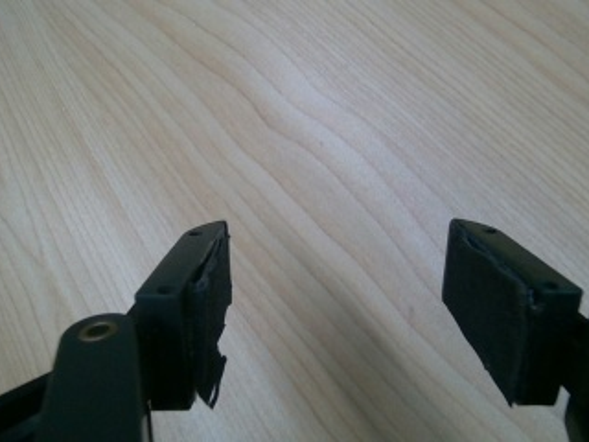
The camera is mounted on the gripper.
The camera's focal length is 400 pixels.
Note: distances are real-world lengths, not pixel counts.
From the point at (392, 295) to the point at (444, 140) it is 2.7 inches.
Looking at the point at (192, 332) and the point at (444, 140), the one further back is the point at (444, 140).
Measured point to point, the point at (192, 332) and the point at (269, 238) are 3.3 inches apart.
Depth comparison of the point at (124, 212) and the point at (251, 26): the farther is the point at (251, 26).
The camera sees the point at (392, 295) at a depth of 5.7 inches.
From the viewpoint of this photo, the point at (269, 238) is 6.1 inches away.
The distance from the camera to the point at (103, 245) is 6.3 inches.
